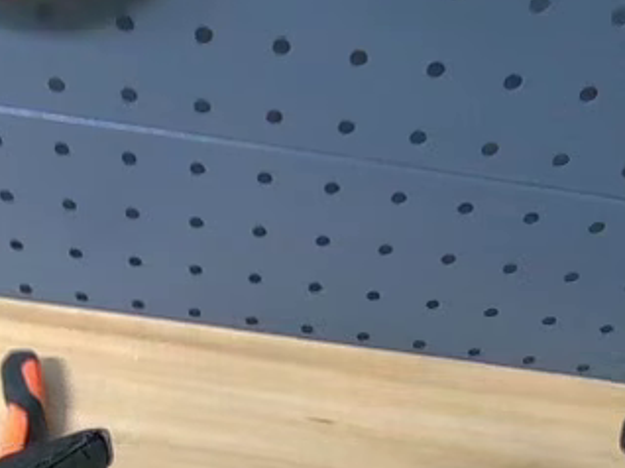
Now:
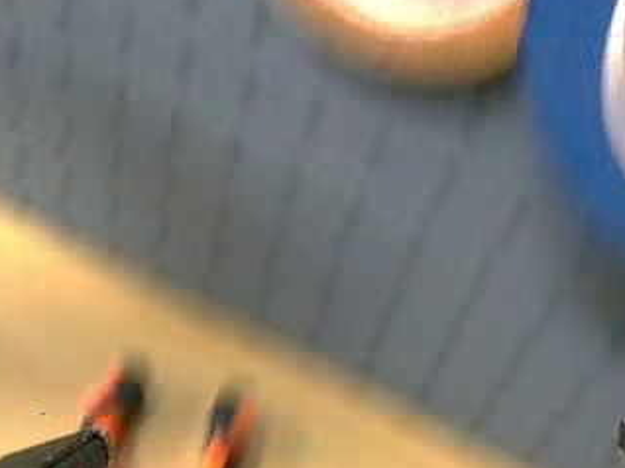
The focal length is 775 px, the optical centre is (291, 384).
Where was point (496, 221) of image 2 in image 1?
[186, 103]
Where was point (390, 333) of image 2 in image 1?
[146, 244]
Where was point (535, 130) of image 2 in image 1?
[177, 4]
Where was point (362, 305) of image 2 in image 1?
[109, 228]
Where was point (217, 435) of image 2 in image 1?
[16, 400]
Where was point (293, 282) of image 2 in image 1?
[37, 230]
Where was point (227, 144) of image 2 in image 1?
out of view
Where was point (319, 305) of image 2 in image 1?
[71, 244]
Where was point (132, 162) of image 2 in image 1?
out of view
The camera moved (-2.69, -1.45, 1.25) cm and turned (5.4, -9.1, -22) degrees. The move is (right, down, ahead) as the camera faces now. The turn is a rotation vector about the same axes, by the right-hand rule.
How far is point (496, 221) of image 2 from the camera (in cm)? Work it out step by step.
Match in image 1: (186, 103)
Lens distortion: small
With the camera's turn undone = (186, 103) rotated by (-5.4, 9.1, 22) degrees = (404, 186)
Parallax in x = 404 - 496 = -92 px
Pixels from centre = 404 - 291 = 113 px
Depth = (focal length * move right - pixels from centre * move ahead) / parallax = (775 * (-2.69) - 113 * 1.25) / (-92) = (-2084.75 - 141.25) / (-92) = -2226 / (-92) = 24.2 cm
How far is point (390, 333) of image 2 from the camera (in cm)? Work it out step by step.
Match in image 1: (146, 244)
Lens distortion: small
With the camera's turn undone = (146, 244) rotated by (-5.4, 9.1, 22) degrees = (316, 298)
Parallax in x = 316 - 390 = -74 px
Pixels from centre = 316 - 291 = 25 px
Depth = (focal length * move right - pixels from centre * move ahead) / parallax = (775 * (-2.69) - 25 * 1.25) / (-74) = (-2084.75 - 31.25) / (-74) = -2116 / (-74) = 28.6 cm
